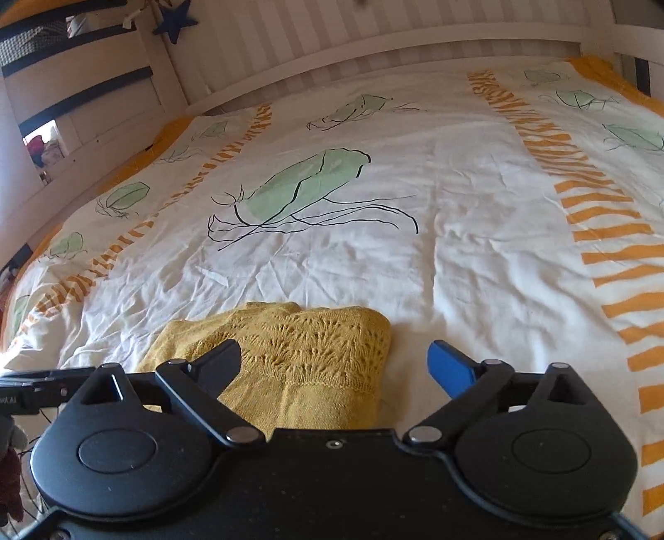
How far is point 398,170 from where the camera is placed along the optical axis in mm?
429

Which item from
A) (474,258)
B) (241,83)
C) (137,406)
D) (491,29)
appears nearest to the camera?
(137,406)

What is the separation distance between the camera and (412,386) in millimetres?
177

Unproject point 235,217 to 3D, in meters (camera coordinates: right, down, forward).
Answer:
(-0.171, -0.093, 0.502)

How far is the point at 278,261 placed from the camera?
1.154 ft

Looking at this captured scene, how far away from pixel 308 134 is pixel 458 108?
1.346 ft

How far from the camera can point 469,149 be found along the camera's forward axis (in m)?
0.42

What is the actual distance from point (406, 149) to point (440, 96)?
0.42 m

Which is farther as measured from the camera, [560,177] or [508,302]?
[560,177]

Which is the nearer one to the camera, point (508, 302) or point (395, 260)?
point (508, 302)

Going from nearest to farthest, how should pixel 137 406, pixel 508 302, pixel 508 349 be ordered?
pixel 137 406 < pixel 508 349 < pixel 508 302

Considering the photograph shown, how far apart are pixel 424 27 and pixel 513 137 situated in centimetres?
82.0

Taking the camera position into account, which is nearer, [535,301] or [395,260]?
[535,301]

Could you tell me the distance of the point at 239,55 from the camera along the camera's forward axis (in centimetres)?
108.2

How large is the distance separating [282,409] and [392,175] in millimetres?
360

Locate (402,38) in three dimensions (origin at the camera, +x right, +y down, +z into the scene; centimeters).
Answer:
(24.3, -85.2, 87.1)

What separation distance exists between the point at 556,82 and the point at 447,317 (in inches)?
35.35

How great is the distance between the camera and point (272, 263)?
35.3 centimetres

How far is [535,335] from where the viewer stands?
17.0cm

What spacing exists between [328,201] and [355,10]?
1003 mm

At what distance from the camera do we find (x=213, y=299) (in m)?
0.34

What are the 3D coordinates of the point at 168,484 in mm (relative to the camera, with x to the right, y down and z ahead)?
(-29, 36, 38)

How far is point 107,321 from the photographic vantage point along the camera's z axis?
14.35 inches
